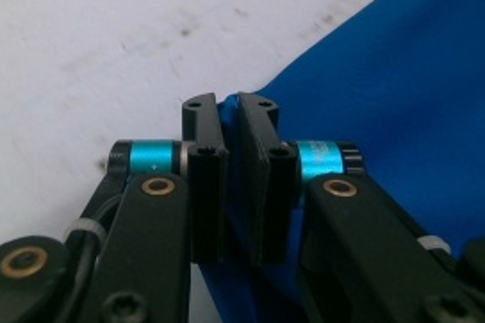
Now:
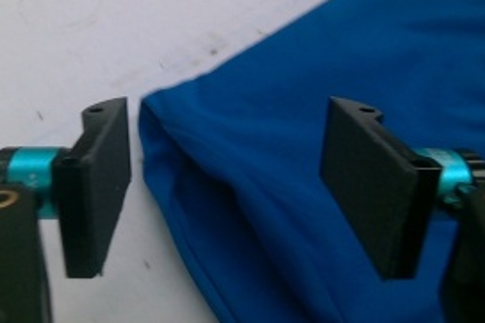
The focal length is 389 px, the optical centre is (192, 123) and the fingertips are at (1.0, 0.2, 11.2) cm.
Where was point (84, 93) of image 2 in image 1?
[28, 78]
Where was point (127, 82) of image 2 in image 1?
[82, 66]
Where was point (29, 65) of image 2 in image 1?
out of view
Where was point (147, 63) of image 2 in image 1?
[106, 43]
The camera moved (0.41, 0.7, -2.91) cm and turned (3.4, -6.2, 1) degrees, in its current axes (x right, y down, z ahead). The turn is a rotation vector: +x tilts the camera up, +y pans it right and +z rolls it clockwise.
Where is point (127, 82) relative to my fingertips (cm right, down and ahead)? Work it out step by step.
Same point in image 1: (82, 66)
Lens distortion: small, but the parallax is too slight for a reliable depth
Depth ≈ 19.9 cm
Right of the camera = (x − centre x) × depth / focal length = (127 − 192) × 19.9 / 389 = -3.3 cm
Down from the camera = (y − centre y) × depth / focal length = (82 − 123) × 19.9 / 389 = -2.1 cm
From the fingertips = (right, down, depth) − fingertips = (-3.3, -2.1, 19.9) − (1.0, 0.2, 11.2) = (-4.3, -2.3, 8.7) cm
Is that point where the fingertips would close? no
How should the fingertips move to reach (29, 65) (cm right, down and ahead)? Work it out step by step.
Same point in image 1: out of view, so can't triangulate
Depth ≈ 20.5 cm
Right of the camera = (x − centre x) × depth / focal length = (29 − 192) × 20.5 / 389 = -8.6 cm
Down from the camera = (y − centre y) × depth / focal length = (65 − 123) × 20.5 / 389 = -3.1 cm
From the fingertips = (right, down, depth) − fingertips = (-8.6, -3.1, 20.5) − (1.0, 0.2, 11.2) = (-9.6, -3.3, 9.3) cm
Is that point where the fingertips would close? no
